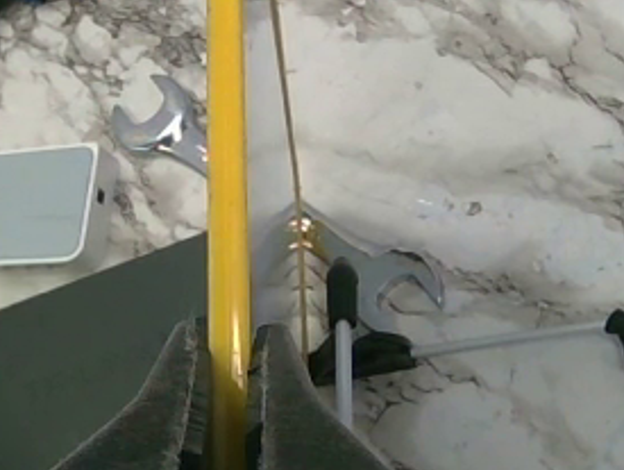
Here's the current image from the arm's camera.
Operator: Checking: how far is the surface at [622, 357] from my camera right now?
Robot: Around 38.3 centimetres
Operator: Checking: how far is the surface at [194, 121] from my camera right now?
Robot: Around 49.6 centimetres
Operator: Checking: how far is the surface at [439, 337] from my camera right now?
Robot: Around 41.2 centimetres
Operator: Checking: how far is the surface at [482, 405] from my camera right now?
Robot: Around 39.5 centimetres
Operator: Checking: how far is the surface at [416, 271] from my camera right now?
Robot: Around 42.3 centimetres
